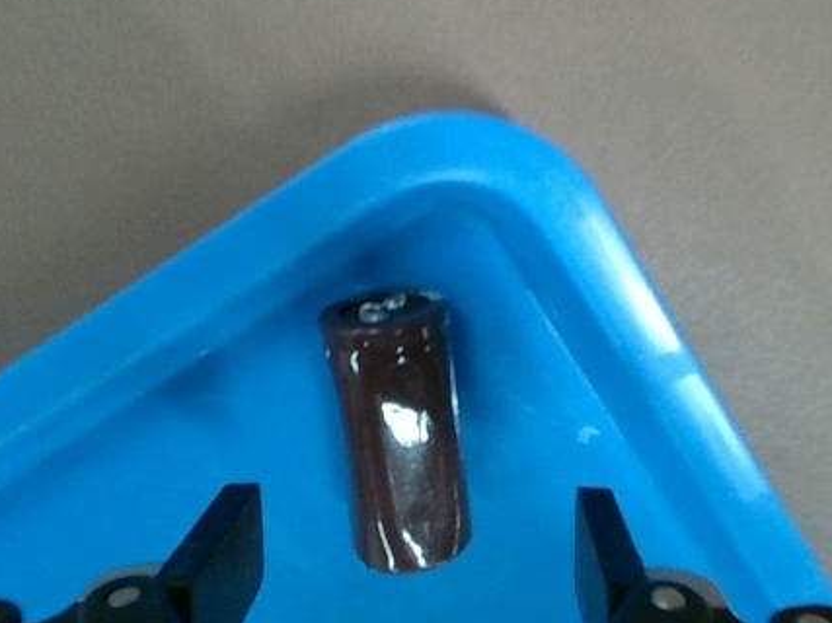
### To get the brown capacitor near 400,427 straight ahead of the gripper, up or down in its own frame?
You'd move up.

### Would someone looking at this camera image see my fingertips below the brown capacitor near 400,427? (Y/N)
Y.

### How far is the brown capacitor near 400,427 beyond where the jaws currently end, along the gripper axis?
Around 0.5 centimetres forward.

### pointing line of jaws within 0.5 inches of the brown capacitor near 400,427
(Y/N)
N

